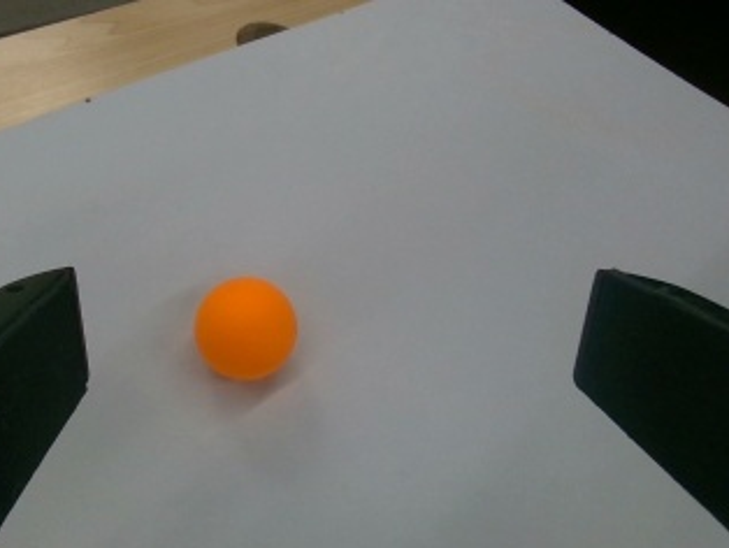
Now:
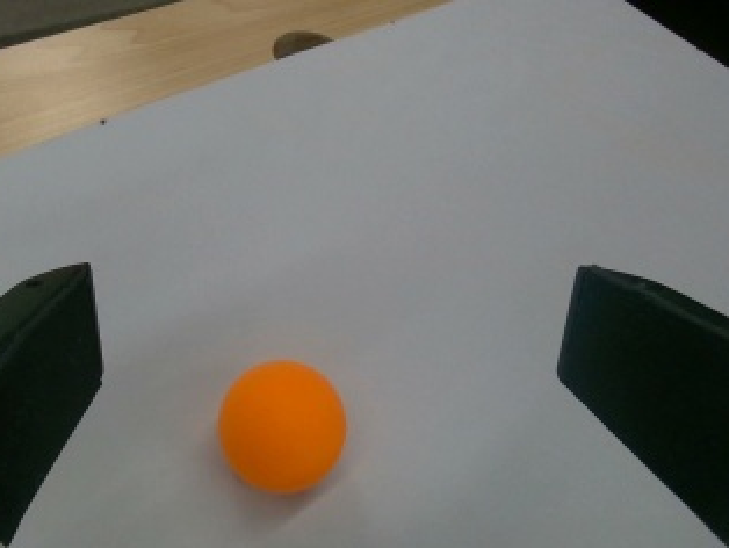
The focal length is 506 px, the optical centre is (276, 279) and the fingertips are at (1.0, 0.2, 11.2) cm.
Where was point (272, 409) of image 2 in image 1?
[236, 311]
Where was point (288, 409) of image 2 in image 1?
[249, 310]
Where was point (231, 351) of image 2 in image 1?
[204, 283]
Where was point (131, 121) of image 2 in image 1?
[113, 100]
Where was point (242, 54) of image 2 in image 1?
[209, 43]
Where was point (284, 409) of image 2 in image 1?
[246, 311]
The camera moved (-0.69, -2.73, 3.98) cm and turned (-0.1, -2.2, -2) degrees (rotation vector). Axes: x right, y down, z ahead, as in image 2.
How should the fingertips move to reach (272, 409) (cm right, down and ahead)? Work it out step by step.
Match in image 1: (236, 311)
Lens distortion: small
With the camera's turn undone = (236, 311) rotated by (0.1, 2.2, 2) degrees = (254, 309)
Disparity in y = 309 - 409 = -100 px
Pixels from centre = 309 - 279 = 30 px
Depth = (focal length * move down - pixels from centre * move ahead) / disparity = (506 * (-2.73) - 30 * 3.98) / (-100) = (-1381.38 - 119.4) / (-100) = -1500.78 / (-100) = 15.0 cm
Right of the camera = (x - centre x) * depth / focal length = (272 - 276) * 15.0 / 506 = -0.1 cm
Down from the camera = (y - centre y) * depth / focal length = (409 - 279) * 15.0 / 506 = 3.9 cm
Offset = (right, down, depth) - fingertips = (-0.1, 3.9, 15.0) - (1.0, 0.2, 11.2) = (-1.1, 3.7, 3.8) cm
Would closing now pinch that exact spot? no
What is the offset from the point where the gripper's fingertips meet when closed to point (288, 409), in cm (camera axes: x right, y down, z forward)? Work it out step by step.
Match in image 1: (249, 310)
Lens distortion: small
With the camera's turn undone = (249, 310) rotated by (0.1, 2.2, 2) degrees = (267, 308)
Disparity in y = 308 - 409 = -101 px
Pixels from centre = 308 - 279 = 29 px
Depth = (focal length * move down - pixels from centre * move ahead) / disparity = (506 * (-2.73) - 29 * 3.98) / (-101) = (-1381.38 - 115.42) / (-101) = -1496.8 / (-101) = 14.8 cm
Right of the camera = (x - centre x) * depth / focal length = (288 - 276) * 14.8 / 506 = 0.4 cm
Down from the camera = (y - centre y) * depth / focal length = (409 - 279) * 14.8 / 506 = 3.8 cm
Offset = (right, down, depth) - fingertips = (0.4, 3.8, 14.8) - (1.0, 0.2, 11.2) = (-0.6, 3.6, 3.6) cm
Would closing now pinch that exact spot? no
